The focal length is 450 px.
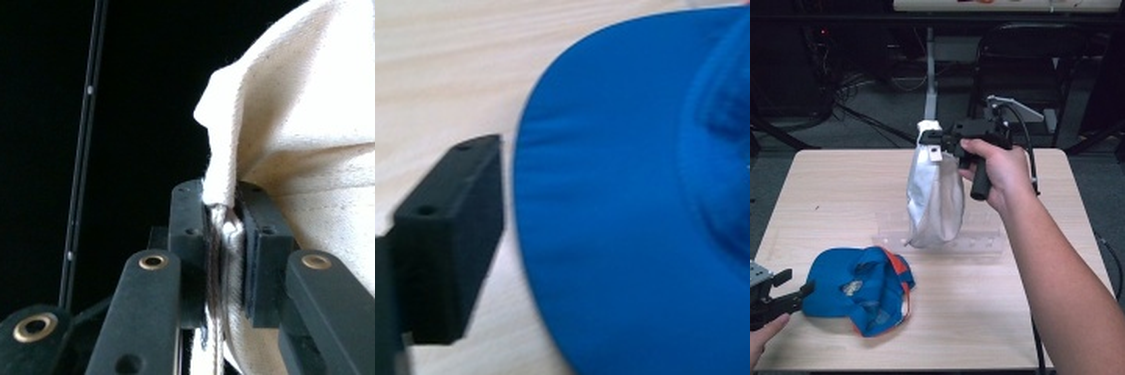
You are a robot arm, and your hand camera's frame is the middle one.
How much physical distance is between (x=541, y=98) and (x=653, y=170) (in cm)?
5.4

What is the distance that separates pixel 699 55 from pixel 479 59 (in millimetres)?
107

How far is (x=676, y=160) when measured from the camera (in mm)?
185

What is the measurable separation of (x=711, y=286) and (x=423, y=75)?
161 mm

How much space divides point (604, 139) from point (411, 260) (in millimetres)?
117

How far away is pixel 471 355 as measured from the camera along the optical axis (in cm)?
15.3

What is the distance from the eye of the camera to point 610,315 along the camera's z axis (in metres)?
0.15

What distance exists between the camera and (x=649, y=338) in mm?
150

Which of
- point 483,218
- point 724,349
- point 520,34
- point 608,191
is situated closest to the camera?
point 483,218

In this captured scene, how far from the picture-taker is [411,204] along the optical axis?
7.9 cm

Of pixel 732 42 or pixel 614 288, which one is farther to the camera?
pixel 732 42

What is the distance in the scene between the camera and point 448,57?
22.6 centimetres

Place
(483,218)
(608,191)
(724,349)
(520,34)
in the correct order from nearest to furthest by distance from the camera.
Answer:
(483,218) → (724,349) → (608,191) → (520,34)

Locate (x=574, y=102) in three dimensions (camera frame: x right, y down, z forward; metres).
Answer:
(0.005, -0.034, 0.181)

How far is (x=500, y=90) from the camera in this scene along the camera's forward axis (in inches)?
8.49

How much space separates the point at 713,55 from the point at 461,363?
156 mm

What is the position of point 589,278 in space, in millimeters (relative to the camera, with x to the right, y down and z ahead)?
(10, 33, 163)

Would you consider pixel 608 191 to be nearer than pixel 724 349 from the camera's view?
No

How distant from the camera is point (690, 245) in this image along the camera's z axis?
0.558 feet

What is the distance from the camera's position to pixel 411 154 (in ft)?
0.64

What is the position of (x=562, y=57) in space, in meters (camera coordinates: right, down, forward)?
(0.000, -0.052, 0.179)

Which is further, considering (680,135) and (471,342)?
(680,135)

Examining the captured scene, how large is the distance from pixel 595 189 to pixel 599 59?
5.3 centimetres
